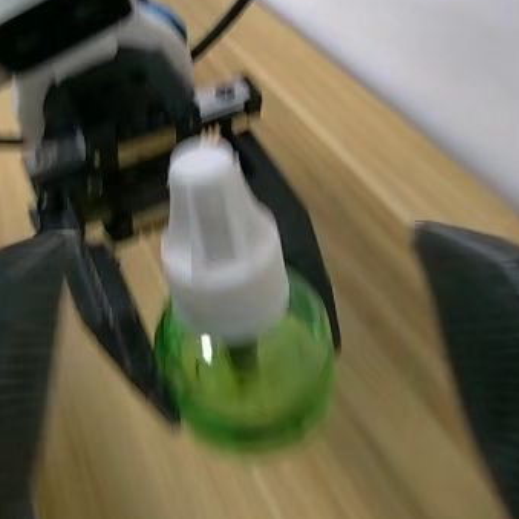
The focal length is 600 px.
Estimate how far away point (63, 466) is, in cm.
29.1
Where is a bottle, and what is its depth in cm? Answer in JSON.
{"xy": [244, 346], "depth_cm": 13.0}
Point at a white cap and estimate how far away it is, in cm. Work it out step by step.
Location: (219, 250)
Edges: (163, 251), (276, 229)
Size in the image = √((276 - 163)² + (251 - 229)²) = 115 px
Physical size ≈ 2.4 cm
Depth = focal length · physical size / size in the image = 600 · 2.4 / 115 = 12.5 cm
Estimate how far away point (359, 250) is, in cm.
34.2
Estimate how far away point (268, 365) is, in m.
0.131
